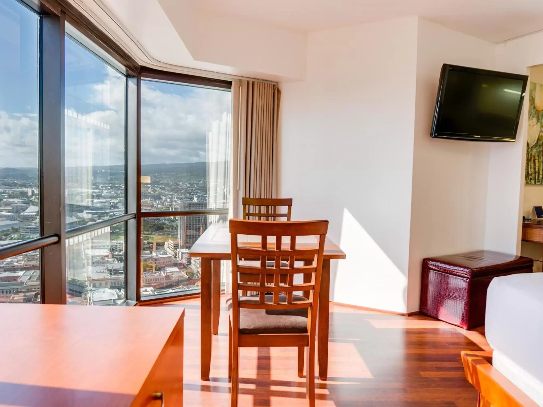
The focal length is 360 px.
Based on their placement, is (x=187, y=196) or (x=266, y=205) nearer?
(x=266, y=205)

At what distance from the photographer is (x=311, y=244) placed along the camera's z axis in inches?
89.8

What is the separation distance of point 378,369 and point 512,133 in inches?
105

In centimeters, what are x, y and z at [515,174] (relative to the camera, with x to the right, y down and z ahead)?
(243, -29, 362)

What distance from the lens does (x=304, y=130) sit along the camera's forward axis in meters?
3.81

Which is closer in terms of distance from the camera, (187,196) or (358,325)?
(358,325)

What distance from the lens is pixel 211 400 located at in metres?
1.98

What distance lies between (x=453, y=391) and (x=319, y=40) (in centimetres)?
322

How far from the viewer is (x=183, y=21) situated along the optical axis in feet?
9.06

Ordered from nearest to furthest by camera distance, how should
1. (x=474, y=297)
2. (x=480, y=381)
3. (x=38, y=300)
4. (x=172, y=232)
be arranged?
1. (x=480, y=381)
2. (x=38, y=300)
3. (x=474, y=297)
4. (x=172, y=232)

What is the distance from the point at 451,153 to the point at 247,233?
2704 mm

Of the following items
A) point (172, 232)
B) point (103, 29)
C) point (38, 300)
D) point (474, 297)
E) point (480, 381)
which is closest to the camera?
point (480, 381)

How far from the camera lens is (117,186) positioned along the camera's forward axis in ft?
10.5

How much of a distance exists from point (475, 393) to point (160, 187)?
2978mm

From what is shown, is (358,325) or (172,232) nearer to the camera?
(358,325)

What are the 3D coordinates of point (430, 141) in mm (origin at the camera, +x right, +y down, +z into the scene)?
(1493, -584, 3400)

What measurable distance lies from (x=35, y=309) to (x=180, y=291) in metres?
2.85

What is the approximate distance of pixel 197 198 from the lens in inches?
148

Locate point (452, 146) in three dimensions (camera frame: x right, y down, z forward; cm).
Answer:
(176, -55, 353)

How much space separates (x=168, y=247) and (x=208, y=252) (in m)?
1.79

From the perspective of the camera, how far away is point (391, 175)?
3398mm

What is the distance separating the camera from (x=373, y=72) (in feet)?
11.3

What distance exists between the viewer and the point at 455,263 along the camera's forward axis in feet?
10.5
